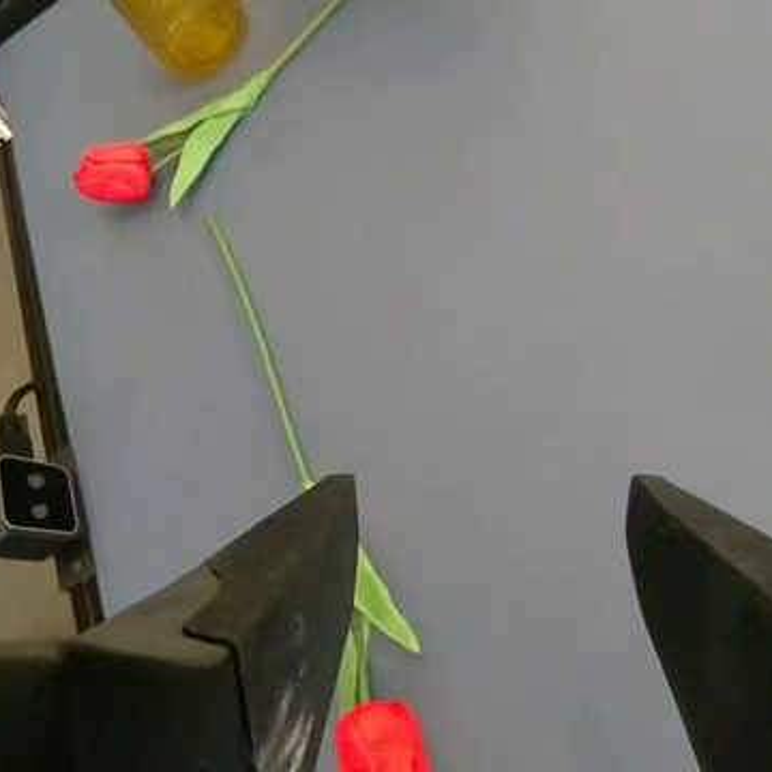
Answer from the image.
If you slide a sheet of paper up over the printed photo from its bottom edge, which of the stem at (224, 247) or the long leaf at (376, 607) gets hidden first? the long leaf
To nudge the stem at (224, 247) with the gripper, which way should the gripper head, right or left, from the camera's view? left
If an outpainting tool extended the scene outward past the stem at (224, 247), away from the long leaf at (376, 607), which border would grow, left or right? left
